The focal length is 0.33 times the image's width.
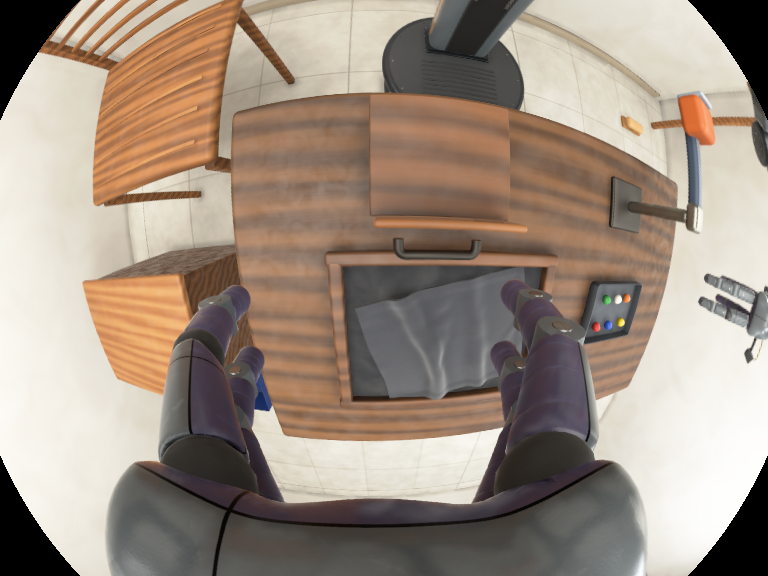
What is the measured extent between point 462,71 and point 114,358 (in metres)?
1.867

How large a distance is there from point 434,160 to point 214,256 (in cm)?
92.1

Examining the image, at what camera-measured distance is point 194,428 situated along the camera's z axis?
3.6 cm

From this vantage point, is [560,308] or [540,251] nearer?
[540,251]

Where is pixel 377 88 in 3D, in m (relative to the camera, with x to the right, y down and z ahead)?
(-0.030, -0.925, 0.916)

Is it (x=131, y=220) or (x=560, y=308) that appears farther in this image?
(x=131, y=220)

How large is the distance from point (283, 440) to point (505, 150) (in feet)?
7.010

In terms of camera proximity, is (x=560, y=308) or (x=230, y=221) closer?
(x=560, y=308)

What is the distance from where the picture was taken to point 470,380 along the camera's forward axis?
1.451ft

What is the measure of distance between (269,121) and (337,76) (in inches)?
37.12

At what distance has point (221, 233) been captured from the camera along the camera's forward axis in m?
1.110

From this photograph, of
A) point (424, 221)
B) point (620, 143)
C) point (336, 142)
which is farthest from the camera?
point (620, 143)

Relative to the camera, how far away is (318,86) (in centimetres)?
89.8

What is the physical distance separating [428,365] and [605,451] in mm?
3067

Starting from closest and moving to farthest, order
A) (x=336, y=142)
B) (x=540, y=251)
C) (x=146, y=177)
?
(x=336, y=142) → (x=540, y=251) → (x=146, y=177)

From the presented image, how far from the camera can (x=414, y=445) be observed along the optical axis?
1643mm

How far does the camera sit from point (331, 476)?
1794mm

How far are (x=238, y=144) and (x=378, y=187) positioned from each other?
0.901 ft

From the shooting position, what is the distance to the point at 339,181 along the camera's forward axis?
13.46 inches

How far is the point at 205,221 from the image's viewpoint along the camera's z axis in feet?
3.552

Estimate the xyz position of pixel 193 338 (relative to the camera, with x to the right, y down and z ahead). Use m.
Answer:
(-0.070, 0.018, 0.073)

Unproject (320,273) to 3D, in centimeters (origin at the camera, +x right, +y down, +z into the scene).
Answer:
(-9.9, -2.3, 38.6)

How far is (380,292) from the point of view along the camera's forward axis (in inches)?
15.28
